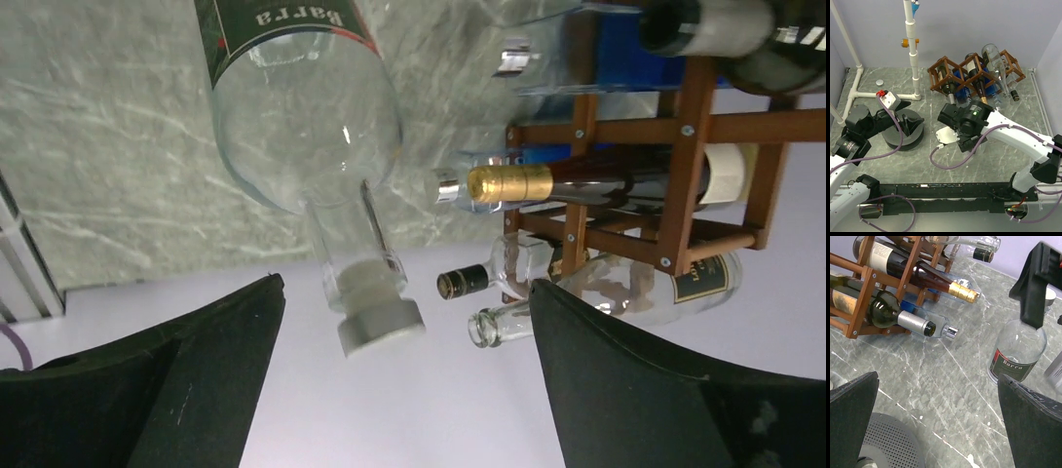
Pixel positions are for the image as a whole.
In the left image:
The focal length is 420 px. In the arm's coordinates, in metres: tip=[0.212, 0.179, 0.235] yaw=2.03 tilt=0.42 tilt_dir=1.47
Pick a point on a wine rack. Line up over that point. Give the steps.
Wine rack: at (681, 127)
Going straight down, the gripper lands at: (339, 113)
Offset right in the image ~ 0.243 m
Offset up in the image ~ -0.099 m
Image right, in the arm's axes = (cos(yaw), sin(yaw)) = (cos(2.03), sin(2.03)) = (-0.443, 0.896)
Image up, in the arm's axes = (-sin(yaw), cos(yaw)) = (-0.896, -0.443)
Move = offset right * image right + offset up * image up = 0.243 * (-0.443, 0.896) + (-0.099) * (-0.896, -0.443) = (-0.019, 0.262) m
Target = tip + move = (0.212, 0.179) + (-0.019, 0.262) = (0.193, 0.441) m
Distance to move = sqrt((-0.019)**2 + 0.262**2) = 0.263 m
Lined up before moving (within 0.02 m)? 0.263 >= 0.02, so no
